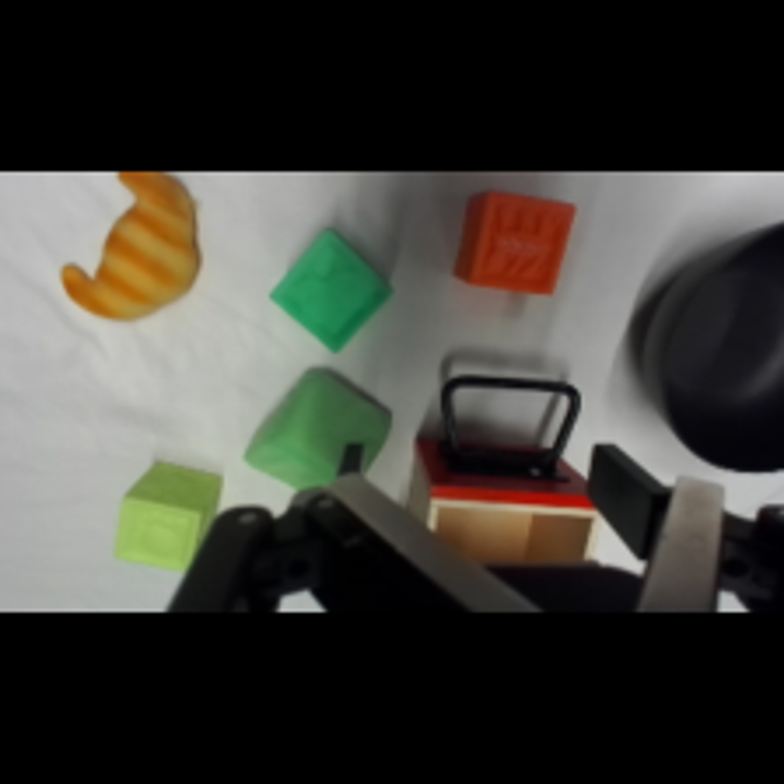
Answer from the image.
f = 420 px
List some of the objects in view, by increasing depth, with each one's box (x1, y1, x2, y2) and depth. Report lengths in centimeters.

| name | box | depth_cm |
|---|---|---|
| orange block | [455, 192, 578, 294] | 26.3 |
| green block | [273, 231, 392, 354] | 26.7 |
| toy croissant | [63, 172, 200, 322] | 27.9 |
| lime green block | [245, 371, 392, 490] | 31.2 |
| lime green block | [116, 462, 224, 574] | 31.2 |
| black bowl | [644, 224, 784, 472] | 33.6 |
| red wooden box | [410, 441, 602, 567] | 37.6 |

